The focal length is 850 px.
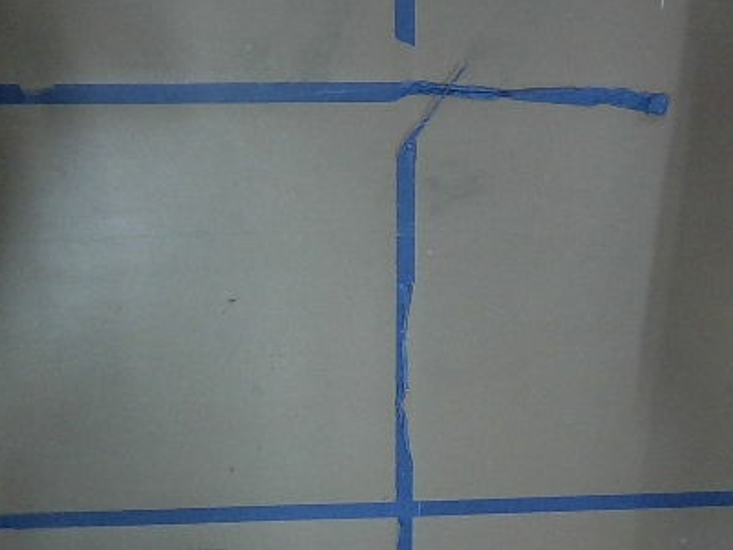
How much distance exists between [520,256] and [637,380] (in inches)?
3.93

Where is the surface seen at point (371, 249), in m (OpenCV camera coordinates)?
(0.003, -0.013, 0.446)

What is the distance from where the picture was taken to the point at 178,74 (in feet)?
1.386

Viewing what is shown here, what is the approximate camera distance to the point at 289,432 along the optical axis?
18.67 inches

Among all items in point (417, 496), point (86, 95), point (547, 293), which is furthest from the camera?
point (417, 496)

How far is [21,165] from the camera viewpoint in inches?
17.11

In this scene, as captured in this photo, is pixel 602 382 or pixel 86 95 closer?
pixel 86 95

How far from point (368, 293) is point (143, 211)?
0.123 m

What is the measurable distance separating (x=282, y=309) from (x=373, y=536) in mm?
146

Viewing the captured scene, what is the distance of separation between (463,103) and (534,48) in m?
0.045

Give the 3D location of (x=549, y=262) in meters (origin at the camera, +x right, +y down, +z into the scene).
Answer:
(0.098, -0.007, 0.448)

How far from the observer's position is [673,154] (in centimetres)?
43.3

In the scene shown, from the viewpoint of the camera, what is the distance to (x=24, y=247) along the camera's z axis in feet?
1.463

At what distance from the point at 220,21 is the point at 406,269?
156mm

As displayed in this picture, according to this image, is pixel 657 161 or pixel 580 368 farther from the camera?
pixel 580 368

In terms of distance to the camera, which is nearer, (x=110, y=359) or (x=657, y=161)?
(x=657, y=161)

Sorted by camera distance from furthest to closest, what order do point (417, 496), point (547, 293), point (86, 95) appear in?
point (417, 496) > point (547, 293) > point (86, 95)

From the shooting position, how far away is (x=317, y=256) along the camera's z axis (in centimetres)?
44.8

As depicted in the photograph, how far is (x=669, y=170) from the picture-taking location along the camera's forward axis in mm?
435

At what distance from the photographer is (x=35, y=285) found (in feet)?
1.482

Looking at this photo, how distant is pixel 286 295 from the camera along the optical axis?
453 mm

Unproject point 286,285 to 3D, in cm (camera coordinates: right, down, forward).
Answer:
(-4.2, 0.6, 45.2)

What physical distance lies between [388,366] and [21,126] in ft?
0.732
